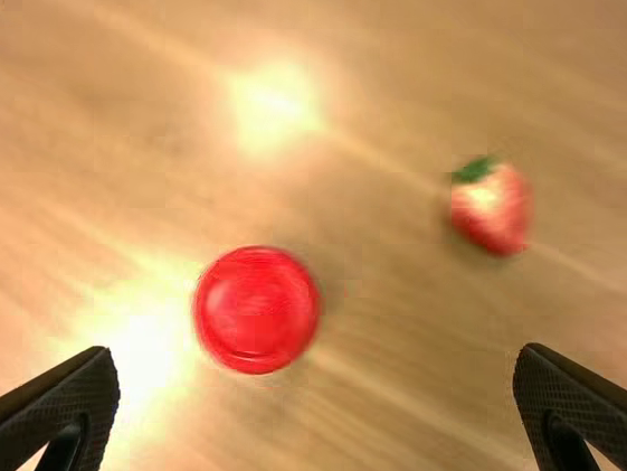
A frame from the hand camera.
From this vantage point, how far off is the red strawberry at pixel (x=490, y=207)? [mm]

323 millimetres

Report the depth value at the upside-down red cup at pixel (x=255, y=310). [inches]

8.9 inches

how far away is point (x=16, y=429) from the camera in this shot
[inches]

2.4 inches

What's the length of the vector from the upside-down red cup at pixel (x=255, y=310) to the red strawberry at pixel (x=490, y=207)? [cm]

19.6 centimetres

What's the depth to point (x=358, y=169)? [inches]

14.3 inches

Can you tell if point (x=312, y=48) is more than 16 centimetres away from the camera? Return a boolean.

true

